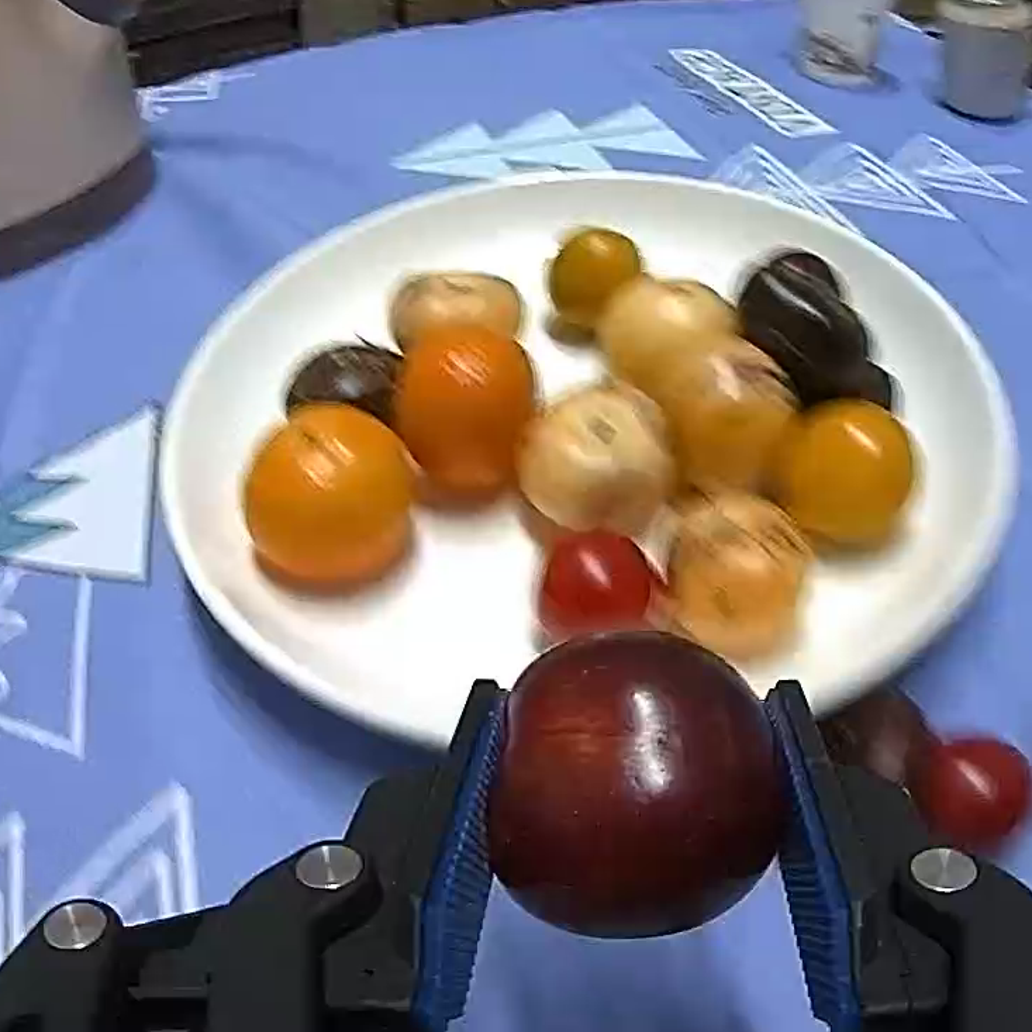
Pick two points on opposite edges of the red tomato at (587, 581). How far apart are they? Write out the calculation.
Real span ~ 2.8 cm
Edge pixels: (538, 588), (656, 573)
Span in pixels = sqrt((656 - 538)**2 + (588 - 573)**2) = 119 px
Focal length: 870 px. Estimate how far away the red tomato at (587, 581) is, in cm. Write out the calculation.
Distance = focal length * real span / span in pixels = 870 * 2.8 / 119 = 20.5 cm
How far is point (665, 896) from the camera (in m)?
0.09
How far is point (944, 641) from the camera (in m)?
0.23
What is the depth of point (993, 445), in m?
0.24
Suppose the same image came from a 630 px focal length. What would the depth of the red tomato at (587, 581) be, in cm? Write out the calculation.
Distance = focal length * real span / span in pixels = 630 * 2.8 / 119 = 14.8 cm
